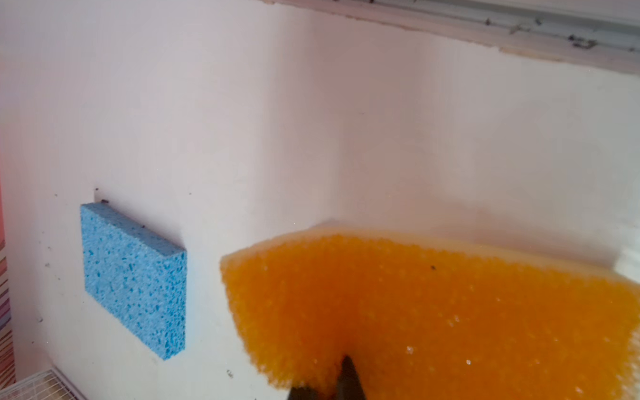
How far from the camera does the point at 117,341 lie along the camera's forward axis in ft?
0.992

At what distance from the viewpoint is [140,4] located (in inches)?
7.91

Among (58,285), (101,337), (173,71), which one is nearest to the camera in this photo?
(173,71)

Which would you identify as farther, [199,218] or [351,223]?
[199,218]

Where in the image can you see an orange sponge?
(451, 329)

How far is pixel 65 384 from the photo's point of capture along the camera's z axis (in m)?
0.395

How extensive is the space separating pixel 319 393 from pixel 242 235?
117 millimetres

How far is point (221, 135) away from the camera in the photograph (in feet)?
0.593

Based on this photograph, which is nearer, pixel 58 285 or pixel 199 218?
pixel 199 218

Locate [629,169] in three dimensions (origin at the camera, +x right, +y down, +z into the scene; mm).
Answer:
(89, -8, 91)

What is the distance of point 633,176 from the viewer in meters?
0.091

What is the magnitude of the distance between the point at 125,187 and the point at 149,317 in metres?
0.095

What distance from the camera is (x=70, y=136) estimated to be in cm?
28.9

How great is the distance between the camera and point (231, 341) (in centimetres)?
20.6

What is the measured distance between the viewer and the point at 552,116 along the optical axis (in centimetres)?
9.8

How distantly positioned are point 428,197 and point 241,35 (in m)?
0.118

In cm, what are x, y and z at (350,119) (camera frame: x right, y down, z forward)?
(1.3, -3.2, 13.5)

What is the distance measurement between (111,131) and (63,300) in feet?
0.766
